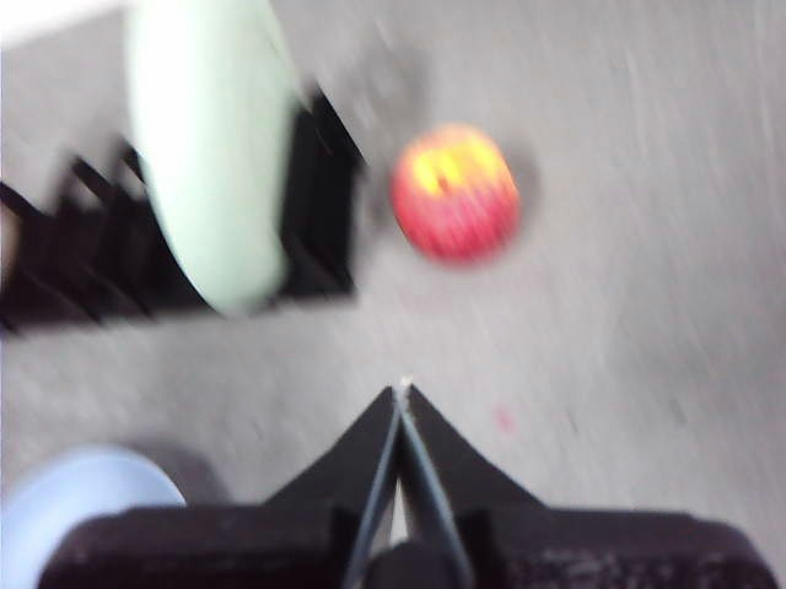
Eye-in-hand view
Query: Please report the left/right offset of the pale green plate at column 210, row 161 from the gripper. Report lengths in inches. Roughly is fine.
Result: 3 inches to the left
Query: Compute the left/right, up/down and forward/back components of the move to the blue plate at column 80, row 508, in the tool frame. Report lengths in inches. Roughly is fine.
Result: 8 inches to the left / 8 inches down / 7 inches forward
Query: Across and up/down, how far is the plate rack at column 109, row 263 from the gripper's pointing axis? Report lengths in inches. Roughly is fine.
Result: 8 inches to the left / 2 inches down
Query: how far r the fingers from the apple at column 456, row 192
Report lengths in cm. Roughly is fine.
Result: 21 centimetres
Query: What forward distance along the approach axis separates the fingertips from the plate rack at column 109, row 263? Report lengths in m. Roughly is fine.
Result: 0.26 metres
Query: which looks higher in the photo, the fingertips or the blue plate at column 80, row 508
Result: the fingertips
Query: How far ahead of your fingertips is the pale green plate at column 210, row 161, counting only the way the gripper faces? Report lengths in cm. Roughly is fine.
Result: 14 centimetres
